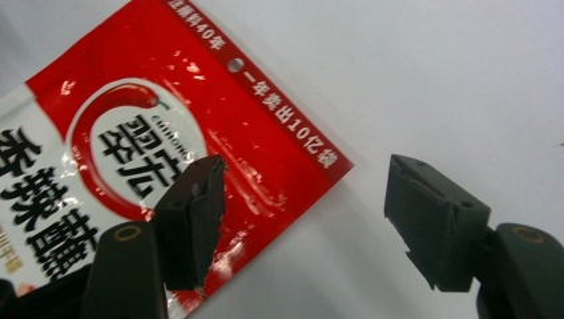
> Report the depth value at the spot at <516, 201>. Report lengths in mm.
140 millimetres.
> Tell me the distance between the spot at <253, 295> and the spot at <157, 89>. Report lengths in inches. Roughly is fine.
5 inches.
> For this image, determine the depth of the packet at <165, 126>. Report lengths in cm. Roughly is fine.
15 centimetres.
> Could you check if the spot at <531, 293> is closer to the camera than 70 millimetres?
Yes.
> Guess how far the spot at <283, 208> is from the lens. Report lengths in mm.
134 millimetres.
